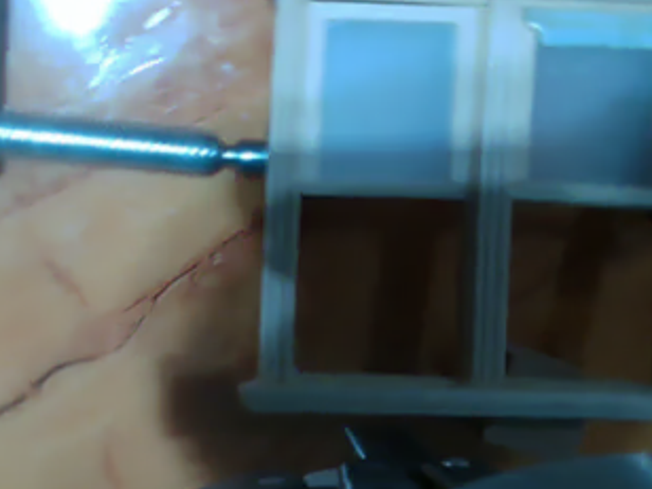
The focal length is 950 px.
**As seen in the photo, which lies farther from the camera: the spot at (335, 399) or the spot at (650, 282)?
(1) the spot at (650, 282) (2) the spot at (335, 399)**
1

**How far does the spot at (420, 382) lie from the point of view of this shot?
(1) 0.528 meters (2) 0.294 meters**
2

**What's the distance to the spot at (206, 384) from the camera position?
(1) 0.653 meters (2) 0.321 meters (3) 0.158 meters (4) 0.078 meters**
2

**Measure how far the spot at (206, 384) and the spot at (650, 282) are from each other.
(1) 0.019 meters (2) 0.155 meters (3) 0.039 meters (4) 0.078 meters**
2

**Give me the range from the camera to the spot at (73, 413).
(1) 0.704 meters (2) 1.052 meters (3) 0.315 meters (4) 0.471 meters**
3

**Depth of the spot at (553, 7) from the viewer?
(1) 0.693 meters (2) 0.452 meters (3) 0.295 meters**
3

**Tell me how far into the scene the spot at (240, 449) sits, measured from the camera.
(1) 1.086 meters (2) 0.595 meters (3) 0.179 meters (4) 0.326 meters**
4

